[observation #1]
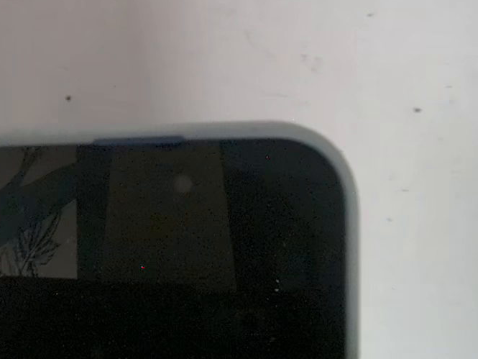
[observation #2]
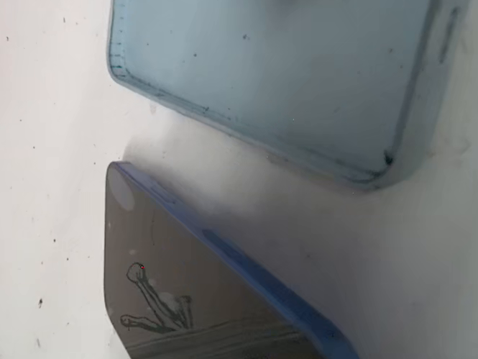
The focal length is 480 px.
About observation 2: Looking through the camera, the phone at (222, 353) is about 15.9 cm away.
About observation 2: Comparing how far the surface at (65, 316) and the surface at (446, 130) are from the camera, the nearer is the surface at (446, 130).
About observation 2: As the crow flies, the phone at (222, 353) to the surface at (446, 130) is 8.8 cm.
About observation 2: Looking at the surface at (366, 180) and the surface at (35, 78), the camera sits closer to the surface at (366, 180).
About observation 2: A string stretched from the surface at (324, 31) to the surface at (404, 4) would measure 2.3 cm.
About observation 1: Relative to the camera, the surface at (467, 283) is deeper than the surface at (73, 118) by 6.5 cm.
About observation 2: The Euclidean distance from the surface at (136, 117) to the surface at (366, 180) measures 11.8 cm.
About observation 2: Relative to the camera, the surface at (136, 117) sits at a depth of 21.9 cm.
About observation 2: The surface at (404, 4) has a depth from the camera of 12.8 cm.
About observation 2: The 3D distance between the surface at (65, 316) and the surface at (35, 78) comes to 14.4 cm.
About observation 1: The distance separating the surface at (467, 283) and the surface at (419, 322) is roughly 2.2 cm.
